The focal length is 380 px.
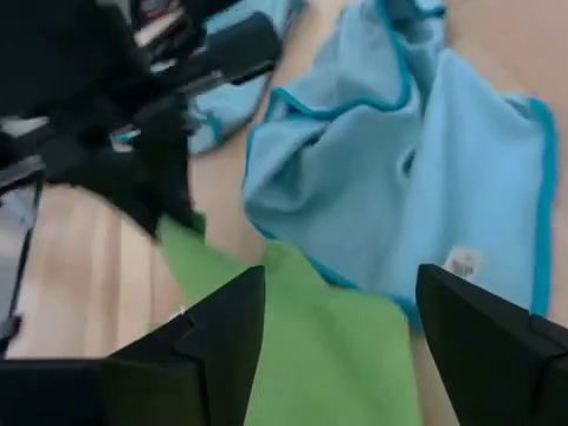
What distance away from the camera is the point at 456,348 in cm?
8.1

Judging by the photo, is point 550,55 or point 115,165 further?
point 550,55

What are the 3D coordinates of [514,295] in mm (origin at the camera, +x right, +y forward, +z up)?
(118, 189, -42)

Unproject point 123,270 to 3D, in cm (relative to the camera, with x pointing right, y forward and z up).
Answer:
(-16.0, 38.9, -5.8)

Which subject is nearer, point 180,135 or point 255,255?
point 180,135

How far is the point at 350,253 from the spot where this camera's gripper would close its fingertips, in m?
0.15

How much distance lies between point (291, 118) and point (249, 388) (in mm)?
251

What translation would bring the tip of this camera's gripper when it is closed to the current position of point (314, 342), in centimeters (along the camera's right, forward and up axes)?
(0.0, 8.9, -4.8)

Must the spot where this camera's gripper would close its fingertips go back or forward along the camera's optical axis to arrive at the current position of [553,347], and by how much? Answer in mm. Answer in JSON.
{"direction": "back", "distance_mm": 50}

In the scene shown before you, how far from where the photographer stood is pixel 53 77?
0.467 ft

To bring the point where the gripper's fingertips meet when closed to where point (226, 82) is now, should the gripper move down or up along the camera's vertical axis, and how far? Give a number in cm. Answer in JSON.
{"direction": "up", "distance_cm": 8.3}

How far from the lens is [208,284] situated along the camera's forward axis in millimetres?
187

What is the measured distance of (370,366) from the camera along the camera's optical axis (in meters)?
0.19

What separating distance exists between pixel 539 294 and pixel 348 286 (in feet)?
0.34

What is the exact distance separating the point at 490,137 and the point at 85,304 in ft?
1.30

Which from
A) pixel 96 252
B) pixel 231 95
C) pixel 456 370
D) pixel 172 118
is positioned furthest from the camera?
pixel 96 252

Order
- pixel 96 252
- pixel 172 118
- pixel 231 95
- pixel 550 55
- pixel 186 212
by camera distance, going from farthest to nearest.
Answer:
pixel 96 252 > pixel 231 95 > pixel 550 55 > pixel 186 212 > pixel 172 118

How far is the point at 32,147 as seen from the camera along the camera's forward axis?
190mm

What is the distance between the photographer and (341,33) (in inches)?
11.21

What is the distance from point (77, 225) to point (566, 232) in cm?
49.8

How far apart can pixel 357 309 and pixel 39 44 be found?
171 millimetres

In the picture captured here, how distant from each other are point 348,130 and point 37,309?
41.3 centimetres

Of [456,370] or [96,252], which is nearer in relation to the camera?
[456,370]

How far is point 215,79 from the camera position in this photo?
18.6cm

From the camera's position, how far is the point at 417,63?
260 millimetres

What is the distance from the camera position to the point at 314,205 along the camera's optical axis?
0.28 metres

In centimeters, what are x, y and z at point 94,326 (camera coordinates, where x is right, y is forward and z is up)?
(-18.3, 37.6, -10.9)
